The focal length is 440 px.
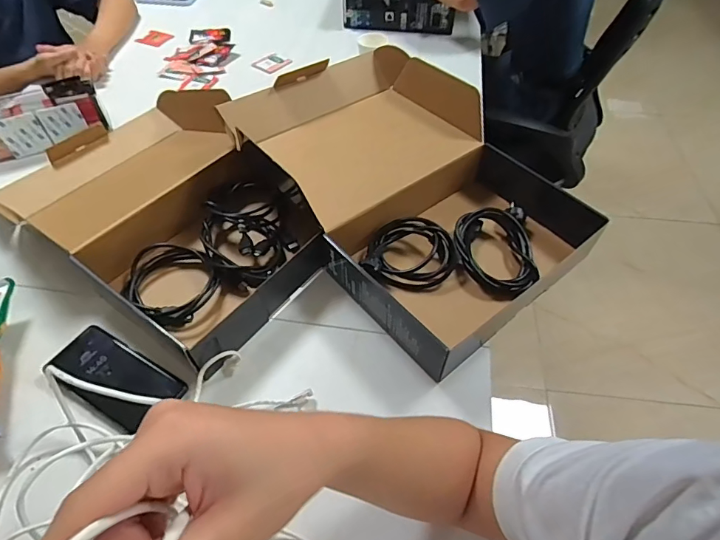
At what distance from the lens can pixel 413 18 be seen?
113.7 centimetres

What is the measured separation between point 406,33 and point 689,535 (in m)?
1.22

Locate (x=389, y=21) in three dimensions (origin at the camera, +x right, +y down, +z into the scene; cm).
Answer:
(7.9, -65.3, 115.5)

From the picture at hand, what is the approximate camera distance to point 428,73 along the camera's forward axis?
768 mm

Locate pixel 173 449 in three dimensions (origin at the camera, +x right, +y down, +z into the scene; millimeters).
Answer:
(-78, 76, 188)

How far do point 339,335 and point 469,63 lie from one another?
0.83 metres

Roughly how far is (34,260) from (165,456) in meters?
0.64

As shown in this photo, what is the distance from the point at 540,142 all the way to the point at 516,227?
64.7cm

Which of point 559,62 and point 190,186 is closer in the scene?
point 190,186

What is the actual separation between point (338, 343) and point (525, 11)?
1080 mm

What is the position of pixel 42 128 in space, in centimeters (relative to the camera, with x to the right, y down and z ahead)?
(-57.2, -25.4, 80.8)

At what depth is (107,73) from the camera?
1010 millimetres

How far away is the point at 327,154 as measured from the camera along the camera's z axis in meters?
0.73

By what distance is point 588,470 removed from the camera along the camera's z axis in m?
0.29

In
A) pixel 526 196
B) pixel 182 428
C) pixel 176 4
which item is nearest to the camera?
pixel 182 428

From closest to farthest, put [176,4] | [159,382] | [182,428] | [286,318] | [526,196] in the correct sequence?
[182,428]
[159,382]
[286,318]
[526,196]
[176,4]

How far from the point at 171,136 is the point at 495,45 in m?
2.12

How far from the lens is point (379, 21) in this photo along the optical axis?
115.3cm

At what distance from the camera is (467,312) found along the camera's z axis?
609 millimetres

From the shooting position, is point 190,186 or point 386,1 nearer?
point 190,186

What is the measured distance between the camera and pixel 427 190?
67.5cm

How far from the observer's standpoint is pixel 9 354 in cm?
56.9

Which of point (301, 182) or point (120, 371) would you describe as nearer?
point (120, 371)
